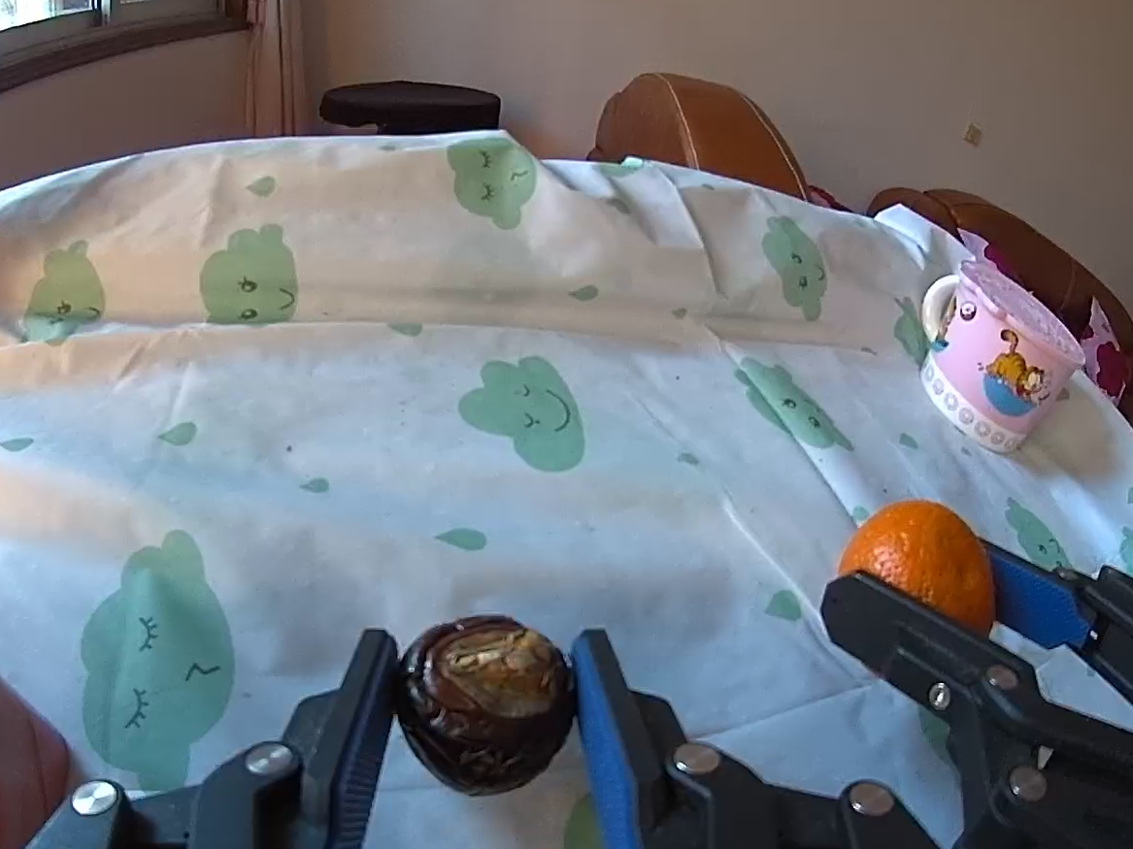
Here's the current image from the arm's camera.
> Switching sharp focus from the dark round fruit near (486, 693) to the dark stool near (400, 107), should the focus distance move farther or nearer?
farther
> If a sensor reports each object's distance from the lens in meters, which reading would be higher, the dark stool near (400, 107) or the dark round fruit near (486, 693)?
the dark stool
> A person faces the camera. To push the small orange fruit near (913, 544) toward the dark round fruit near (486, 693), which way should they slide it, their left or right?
right
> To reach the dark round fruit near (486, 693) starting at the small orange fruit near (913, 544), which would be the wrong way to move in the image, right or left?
right
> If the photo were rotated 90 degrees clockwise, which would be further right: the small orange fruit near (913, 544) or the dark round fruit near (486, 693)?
the small orange fruit
